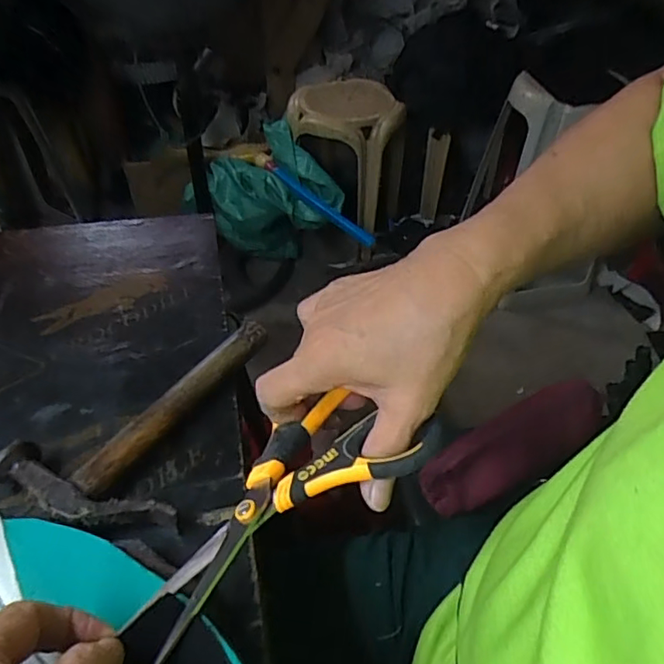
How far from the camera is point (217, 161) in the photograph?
1611 millimetres

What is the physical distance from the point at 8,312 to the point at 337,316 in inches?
12.40

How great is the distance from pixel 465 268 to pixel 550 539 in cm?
13.4

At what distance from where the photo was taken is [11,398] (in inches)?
15.22

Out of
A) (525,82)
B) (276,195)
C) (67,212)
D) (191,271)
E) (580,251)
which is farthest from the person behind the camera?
(67,212)

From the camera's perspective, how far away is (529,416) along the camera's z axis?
0.571m

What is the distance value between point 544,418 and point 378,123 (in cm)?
105.9

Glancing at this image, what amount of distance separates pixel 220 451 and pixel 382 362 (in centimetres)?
14.8

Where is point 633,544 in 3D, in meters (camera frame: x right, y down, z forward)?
(0.103, 0.072, 0.186)

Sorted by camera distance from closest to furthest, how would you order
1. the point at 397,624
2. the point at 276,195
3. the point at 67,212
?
the point at 397,624, the point at 276,195, the point at 67,212

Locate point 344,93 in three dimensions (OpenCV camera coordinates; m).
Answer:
(0.037, -0.680, 1.561)

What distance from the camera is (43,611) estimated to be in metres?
0.220

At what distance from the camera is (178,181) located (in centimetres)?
174.4

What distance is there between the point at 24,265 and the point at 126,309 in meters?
0.120

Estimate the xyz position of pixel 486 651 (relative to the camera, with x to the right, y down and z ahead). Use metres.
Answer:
(0.071, 0.146, 0.249)

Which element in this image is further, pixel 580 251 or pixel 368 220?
pixel 368 220

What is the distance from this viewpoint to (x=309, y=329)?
0.953ft

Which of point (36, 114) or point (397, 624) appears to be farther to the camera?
point (36, 114)

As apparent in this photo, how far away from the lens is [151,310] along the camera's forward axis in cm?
45.3

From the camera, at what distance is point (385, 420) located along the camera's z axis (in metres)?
0.278

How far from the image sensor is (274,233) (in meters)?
1.568

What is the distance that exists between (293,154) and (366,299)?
1315 millimetres

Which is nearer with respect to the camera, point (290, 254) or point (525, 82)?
point (525, 82)
